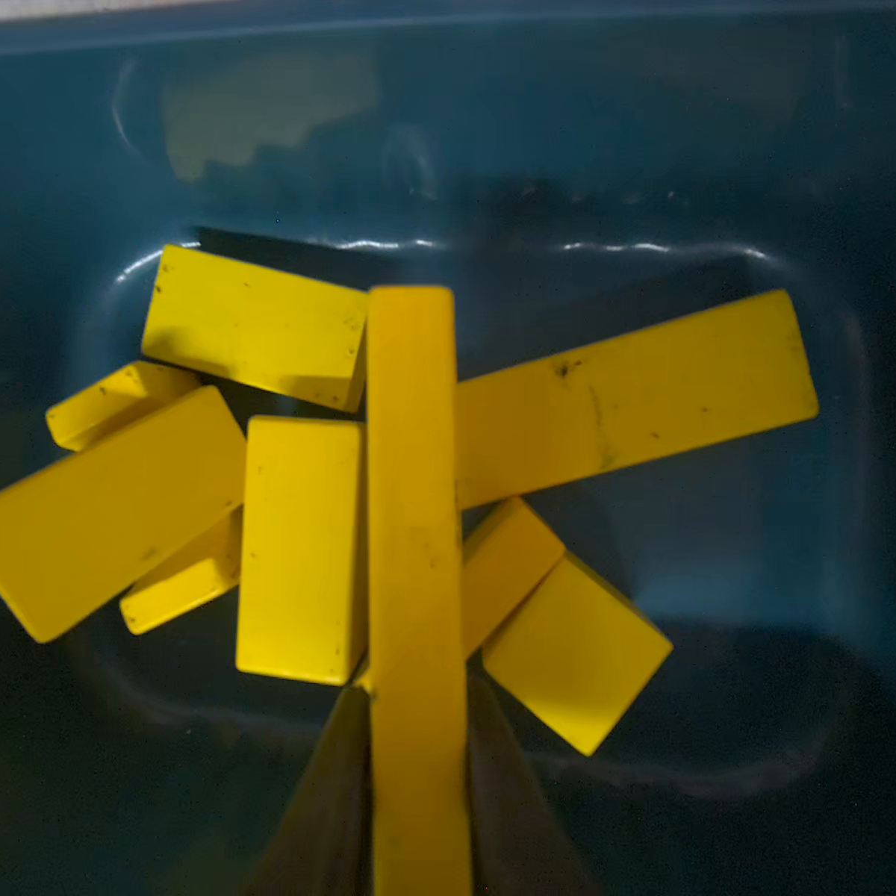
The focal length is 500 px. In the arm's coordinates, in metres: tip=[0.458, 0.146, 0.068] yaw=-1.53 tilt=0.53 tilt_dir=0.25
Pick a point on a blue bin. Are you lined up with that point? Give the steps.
Blue bin: pixel (621, 166)
Spot straight below the gripper: (411, 727)
Error right in the picture ≈ 0.044 m
Error up in the picture ≈ 0.108 m
Picture right, in the arm's axes = (cos(yaw), sin(yaw)) = (cos(-1.53), sin(-1.53)) = (0.041, -0.999)
Picture up, in the arm's axes = (-sin(yaw), cos(yaw)) = (0.999, 0.041)
Move = error right × picture right + error up × picture up = 0.044 × (0.041, -0.999) + 0.108 × (0.999, 0.041) = (0.110, -0.040) m
Goal = tip + move = (0.458, 0.146) + (0.110, -0.040) = (0.568, 0.106) m
Length of the move = √(0.110² + (-0.040)²) = 0.117 m
Lined up (within 0.02 m)? 0.117 ≥ 0.02, so no
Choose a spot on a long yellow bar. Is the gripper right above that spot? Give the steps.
Long yellow bar: pixel (417, 658)
Spot straight below the gripper: (411, 727)
Error right in the picture ≈ 0.003 m
Error up in the picture ≈ 0.018 m
Picture right, in the arm's axes = (cos(yaw), sin(yaw)) = (cos(-1.53), sin(-1.53)) = (0.041, -0.999)
Picture up, in the arm's axes = (-sin(yaw), cos(yaw)) = (0.999, 0.041)
Move = error right × picture right + error up × picture up = 0.003 × (0.041, -0.999) + 0.018 × (0.999, 0.041) = (0.018, -0.002) m
Goal = tip + move = (0.458, 0.146) + (0.018, -0.002) = (0.476, 0.144) m
Length of the move = √(0.018² + (-0.002)²) = 0.018 m
Lined up (within 0.02 m)? 0.018 < 0.02, so yes
